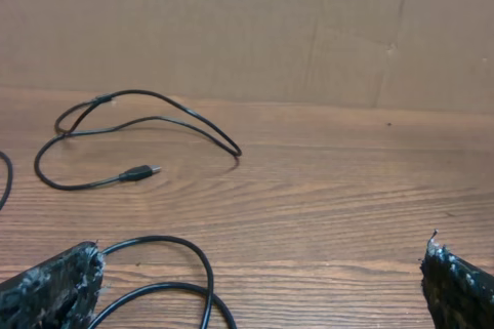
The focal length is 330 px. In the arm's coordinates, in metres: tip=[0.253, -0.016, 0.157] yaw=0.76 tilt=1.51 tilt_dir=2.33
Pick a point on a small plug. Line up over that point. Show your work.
Small plug: at (141, 171)
Going straight down, the gripper lands: below the picture
Error right in the picture ≈ -0.129 m
Error up in the picture ≈ 0.253 m
Picture right, in the arm's axes = (cos(yaw), sin(yaw)) = (cos(0.76), sin(0.76)) = (0.725, 0.689)
Picture up, in the arm's axes = (-sin(yaw), cos(yaw)) = (-0.689, 0.725)
Move = error right × picture right + error up × picture up = -0.129 × (0.725, 0.689) + 0.253 × (-0.689, 0.725) = (-0.268, 0.095) m
Goal = tip + move = (0.253, -0.016) + (-0.268, 0.095) = (-0.015, 0.079) m
Length of the move = √((-0.268)² + 0.095²) = 0.284 m
Lined up before moving (within 0.02 m)? 0.284 ≥ 0.02, so no
